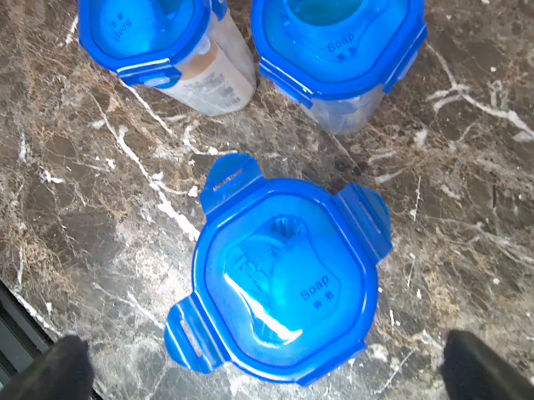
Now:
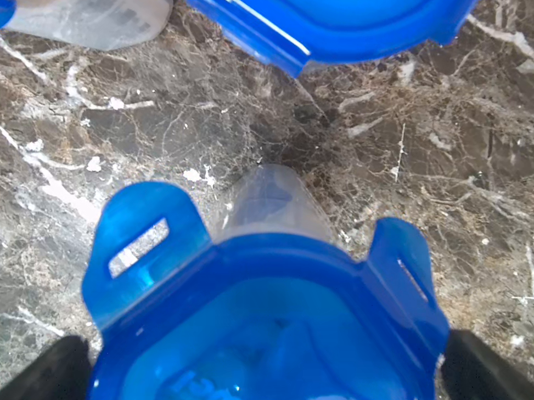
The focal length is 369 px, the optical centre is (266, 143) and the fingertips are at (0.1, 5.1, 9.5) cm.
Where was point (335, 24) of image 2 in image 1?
[326, 81]
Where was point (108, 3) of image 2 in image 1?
[219, 81]
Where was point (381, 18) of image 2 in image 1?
[348, 78]
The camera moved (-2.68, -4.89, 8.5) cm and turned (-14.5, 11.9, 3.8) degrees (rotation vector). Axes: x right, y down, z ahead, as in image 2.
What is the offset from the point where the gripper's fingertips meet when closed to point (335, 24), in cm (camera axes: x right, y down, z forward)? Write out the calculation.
Match in image 1: (326, 81)
Lens distortion: small
Corrected for the turn = (326, 81) rotated by (14.5, -11.9, -3.8) degrees = (242, -22)
Disparity in x = 242 − 335 = -93 px
Pixels from centre = 242 − 266 = -24 px
Depth = (focal length × move right − pixels from centre × move ahead) / disparity = (369 × (-2.68) − (-24) × 8.5) / (-93) = (-988.92 − (-204)) / (-93) = -784.92 / (-93) = 8.4 cm
Right of the camera = (x − centre x) × depth / focal length = (335 − 266) × 8.4 / 369 = 1.6 cm
Down from the camera = (y − centre y) × depth / focal length = (24 − 143) × 8.4 / 369 = -2.7 cm
Offset = (right, down, depth) − fingertips = (1.6, -2.7, 8.4) − (0.1, 5.1, 9.5) = (1.5, -7.8, -1.1) cm
Between the fingers? no
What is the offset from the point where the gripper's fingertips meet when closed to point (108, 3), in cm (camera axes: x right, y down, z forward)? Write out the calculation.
Match in image 1: (219, 81)
Lens distortion: small
Corrected for the turn = (219, 81) rotated by (14.5, -11.9, -3.8) degrees = (122, -22)
Disparity in y = -22 − 3 = -25 px
Pixels from centre = -22 − 143 = -165 px
Depth = (focal length × move down − pixels from centre × move ahead) / disparity = (369 × (-4.89) − (-165) × 8.5) / (-25) = (-1804.41 − (-1402.5)) / (-25) = -401.91 / (-25) = 16.1 cm
Right of the camera ≈ -6.8 cm
Down from the camera ≈ -5.7 cm
Offset = (right, down, depth) − fingertips = (-6.8, -5.7, 16.1) − (0.1, 5.1, 9.5) = (-6.9, -10.8, 6.6) cm
Between the fingers? no
